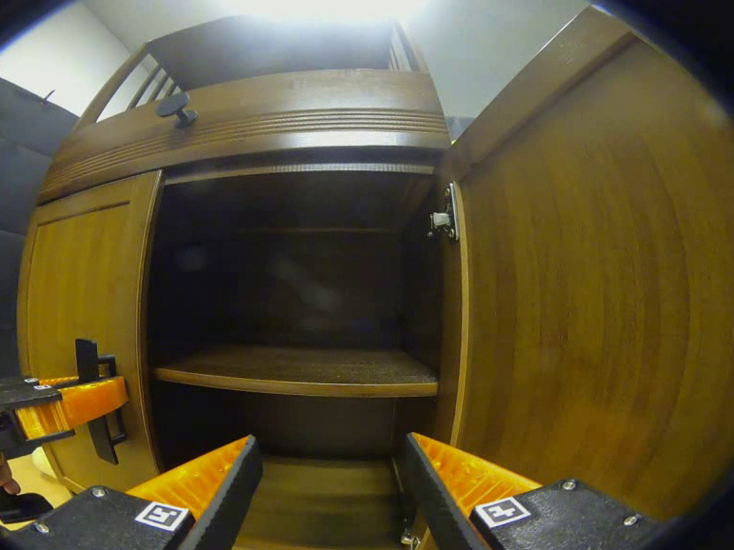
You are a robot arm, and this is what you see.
Can you tell how far the surface at x=428, y=190 is from the camera? 310 mm
Can you tell how far the surface at x=465, y=208 is from the camera? 238 mm
Can you tell how far the surface at x=269, y=167 is from the camera? 265 mm
Can you tell how far the surface at x=95, y=200 is from the camera? 244 mm
Can you tell how far the surface at x=104, y=179 is from the camera? 247 mm
Can you tell how far the surface at x=386, y=198 is from the camera? 346 mm
Can you tell how far the surface at x=203, y=468 is from the camera? 90 mm
Quick check: how far is the surface at x=386, y=198 from the surface at x=428, y=190? 55 mm
